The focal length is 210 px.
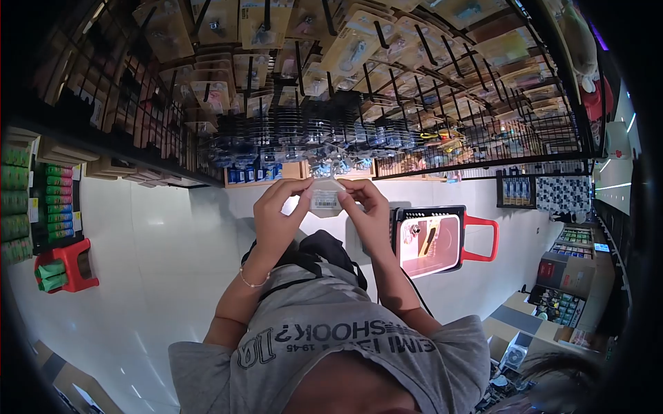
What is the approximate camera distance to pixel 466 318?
0.747ft

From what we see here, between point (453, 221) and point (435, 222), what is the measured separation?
0.112 m

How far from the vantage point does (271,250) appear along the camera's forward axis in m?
0.291

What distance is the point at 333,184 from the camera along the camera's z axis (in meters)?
0.296

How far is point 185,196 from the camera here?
1111 mm

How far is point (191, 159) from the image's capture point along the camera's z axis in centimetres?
55.9

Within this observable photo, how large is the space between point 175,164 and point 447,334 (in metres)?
0.647

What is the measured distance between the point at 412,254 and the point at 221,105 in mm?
1249

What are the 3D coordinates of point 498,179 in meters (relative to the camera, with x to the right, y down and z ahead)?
(2.198, -0.353, 1.952)

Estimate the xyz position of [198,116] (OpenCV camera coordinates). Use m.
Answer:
(-0.305, -0.226, 0.424)

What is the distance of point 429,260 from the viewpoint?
1175 millimetres

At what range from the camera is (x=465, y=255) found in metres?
1.011

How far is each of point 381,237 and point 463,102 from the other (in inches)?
22.36

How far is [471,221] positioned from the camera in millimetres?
981

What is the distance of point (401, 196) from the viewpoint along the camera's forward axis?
1619 mm

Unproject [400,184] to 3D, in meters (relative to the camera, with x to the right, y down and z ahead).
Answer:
(0.600, -0.180, 1.544)
